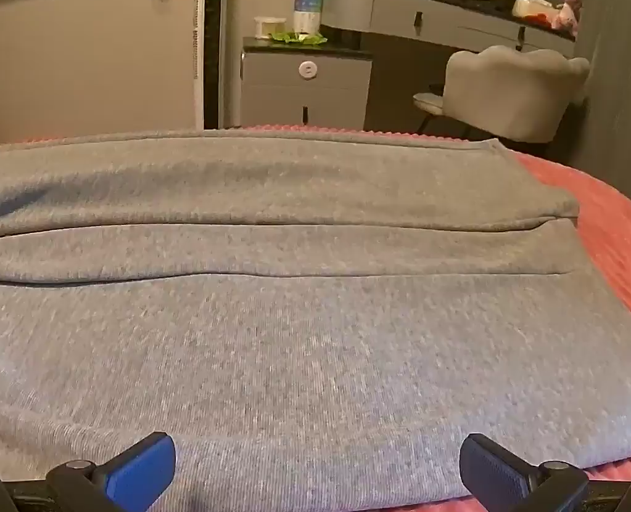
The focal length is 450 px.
(1) depth of the point at (294, 81)
I need it in millimeters.
Solution: 1380 millimetres.
(2) please estimate depth for the point at (606, 31)
I need it in millimeters.
Solution: 1132 millimetres.
(3) Find the difference in distance from the camera, the grey dresser at pixel (311, 78) versus the point at (56, 451). I need it in millimeters.
Solution: 1222 millimetres.
(4) In this picture, how far from the camera is the pants at pixel (285, 344), in millimeters?
Solution: 244 millimetres.
(5) Tell me if the point at (15, 47) is beyond 700 millimetres from the camera.
Solution: Yes.
